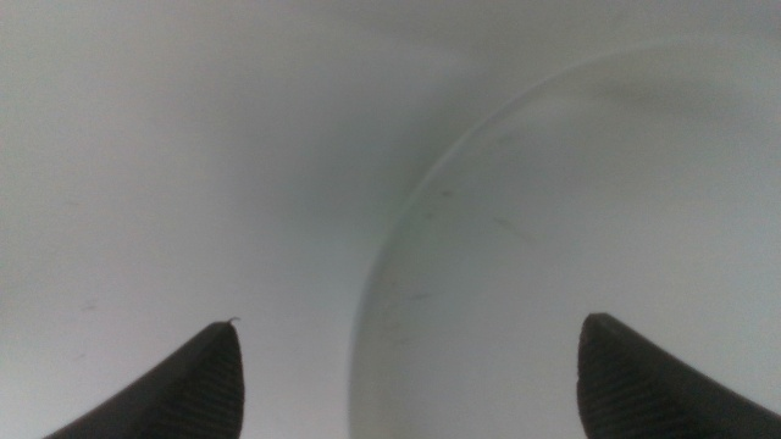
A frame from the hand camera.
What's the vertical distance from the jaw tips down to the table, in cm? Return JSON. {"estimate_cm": 4.8}
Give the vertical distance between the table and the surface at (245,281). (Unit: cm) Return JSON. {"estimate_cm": 0.0}
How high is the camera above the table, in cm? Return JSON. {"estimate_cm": 16.0}
